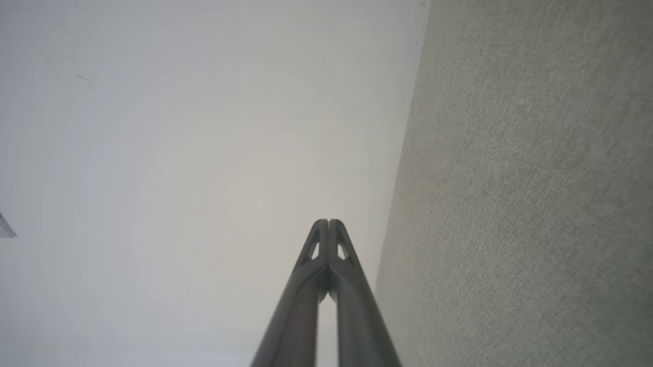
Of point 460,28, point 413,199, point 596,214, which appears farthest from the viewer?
point 413,199

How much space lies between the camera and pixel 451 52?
0.796 ft

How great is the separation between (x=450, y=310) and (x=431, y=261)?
5.0 cm

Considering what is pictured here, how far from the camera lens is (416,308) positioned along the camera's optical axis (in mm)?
312

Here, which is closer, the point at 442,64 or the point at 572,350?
the point at 572,350

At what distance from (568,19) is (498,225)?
4.92 inches

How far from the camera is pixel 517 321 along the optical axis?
0.506 ft

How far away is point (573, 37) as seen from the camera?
120mm

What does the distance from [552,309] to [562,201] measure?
6.0 cm

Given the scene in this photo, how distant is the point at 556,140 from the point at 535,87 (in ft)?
0.12

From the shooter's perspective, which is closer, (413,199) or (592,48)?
(592,48)

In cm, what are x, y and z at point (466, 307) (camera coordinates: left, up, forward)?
(-11.8, -10.3, 20.8)

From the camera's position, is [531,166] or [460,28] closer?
[531,166]

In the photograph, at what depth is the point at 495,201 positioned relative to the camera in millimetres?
174

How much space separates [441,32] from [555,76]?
0.17 metres

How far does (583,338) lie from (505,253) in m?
0.06

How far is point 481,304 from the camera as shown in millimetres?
188

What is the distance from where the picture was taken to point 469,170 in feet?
0.68

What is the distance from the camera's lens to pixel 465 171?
0.691 ft

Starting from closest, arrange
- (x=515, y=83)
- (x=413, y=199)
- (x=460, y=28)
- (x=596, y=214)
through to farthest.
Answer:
(x=596, y=214)
(x=515, y=83)
(x=460, y=28)
(x=413, y=199)

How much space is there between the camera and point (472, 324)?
199 mm

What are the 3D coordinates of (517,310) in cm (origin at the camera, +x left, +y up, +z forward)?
(-12.2, -8.0, 15.5)

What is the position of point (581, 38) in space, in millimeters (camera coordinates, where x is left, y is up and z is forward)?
(-127, 72, 116)
